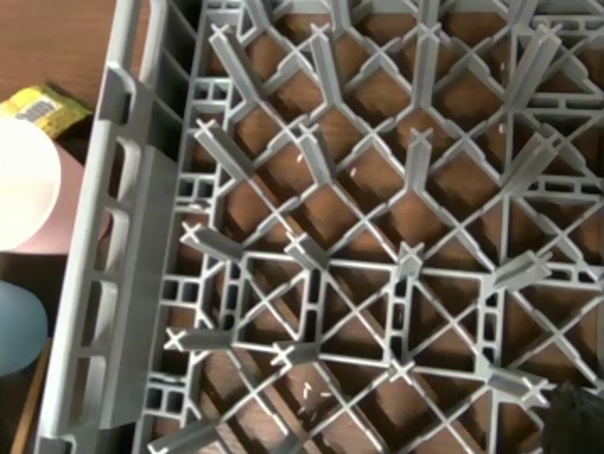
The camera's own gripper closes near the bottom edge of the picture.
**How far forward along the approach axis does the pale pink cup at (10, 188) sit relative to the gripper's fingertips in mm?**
around 215mm

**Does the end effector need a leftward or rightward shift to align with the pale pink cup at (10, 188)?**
left

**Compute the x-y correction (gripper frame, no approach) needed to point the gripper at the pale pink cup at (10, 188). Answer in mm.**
144mm to the left and 33mm down

